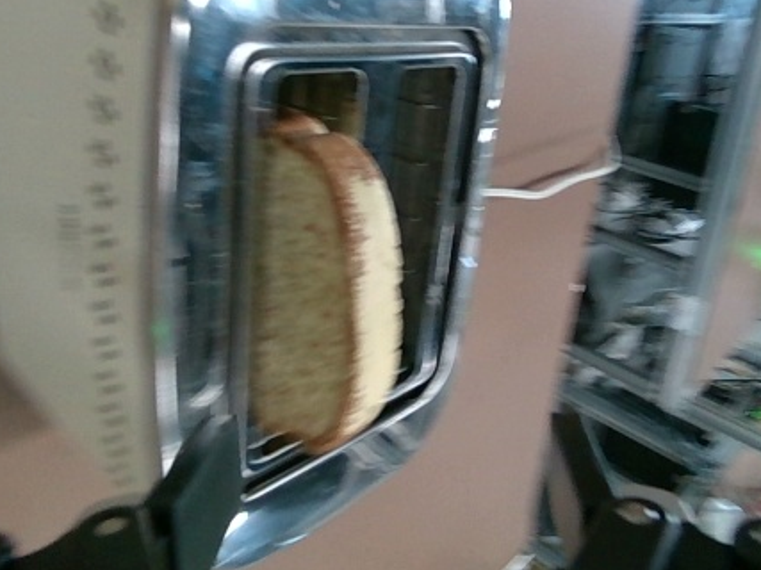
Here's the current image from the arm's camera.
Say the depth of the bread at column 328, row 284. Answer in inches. About 7.6 in
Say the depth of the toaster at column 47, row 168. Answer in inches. About 9.1 in
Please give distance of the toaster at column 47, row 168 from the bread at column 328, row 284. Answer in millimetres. About 113 mm
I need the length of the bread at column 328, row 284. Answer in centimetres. About 10.1 cm
